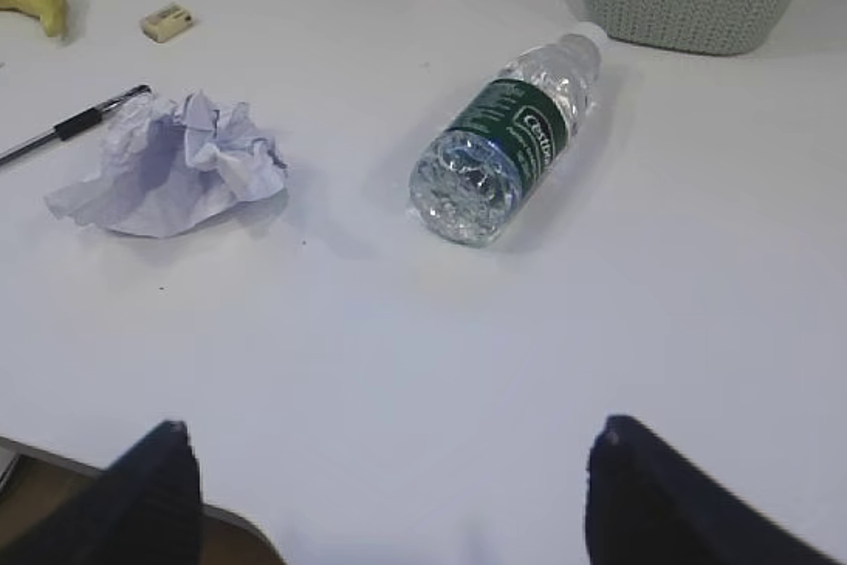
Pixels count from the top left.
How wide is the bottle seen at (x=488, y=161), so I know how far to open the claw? Approximately 5.5 centimeters
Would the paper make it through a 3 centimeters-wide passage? Nope
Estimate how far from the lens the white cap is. Approximately 49.1 centimeters
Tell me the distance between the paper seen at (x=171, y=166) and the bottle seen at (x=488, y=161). Approximately 18.3 centimeters
